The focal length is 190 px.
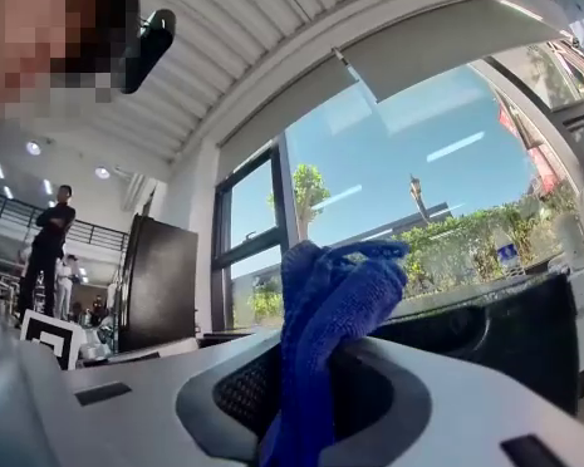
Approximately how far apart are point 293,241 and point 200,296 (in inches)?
40.88

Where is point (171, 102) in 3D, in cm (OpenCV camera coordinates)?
(-154.2, -164.7, 192.4)

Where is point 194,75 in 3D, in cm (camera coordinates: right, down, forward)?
(-115.4, -180.4, 170.6)

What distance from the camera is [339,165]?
3.965 feet

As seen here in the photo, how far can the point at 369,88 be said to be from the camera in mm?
1051

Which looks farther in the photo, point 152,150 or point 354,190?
point 152,150

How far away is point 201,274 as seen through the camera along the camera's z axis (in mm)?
1648

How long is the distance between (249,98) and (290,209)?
1471mm

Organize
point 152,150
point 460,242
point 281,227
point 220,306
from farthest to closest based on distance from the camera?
point 152,150, point 220,306, point 281,227, point 460,242

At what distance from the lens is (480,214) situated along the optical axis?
0.642 meters

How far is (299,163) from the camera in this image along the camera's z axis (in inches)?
56.73

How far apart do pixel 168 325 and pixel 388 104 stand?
1923 mm

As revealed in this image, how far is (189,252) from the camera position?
108.3 centimetres

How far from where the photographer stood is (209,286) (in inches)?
65.41

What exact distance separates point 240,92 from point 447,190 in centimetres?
217.0

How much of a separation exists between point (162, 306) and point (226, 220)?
1198 mm

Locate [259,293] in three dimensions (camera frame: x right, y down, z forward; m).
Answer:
(-0.252, 0.454, 1.405)

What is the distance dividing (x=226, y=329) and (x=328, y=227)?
1.304 meters

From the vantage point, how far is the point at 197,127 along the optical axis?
2.239 meters

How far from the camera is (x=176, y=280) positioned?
0.972 m

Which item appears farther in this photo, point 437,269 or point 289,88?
point 289,88

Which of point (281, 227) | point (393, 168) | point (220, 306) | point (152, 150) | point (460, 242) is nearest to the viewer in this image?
point (460, 242)

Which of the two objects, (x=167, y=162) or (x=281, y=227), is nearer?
(x=281, y=227)
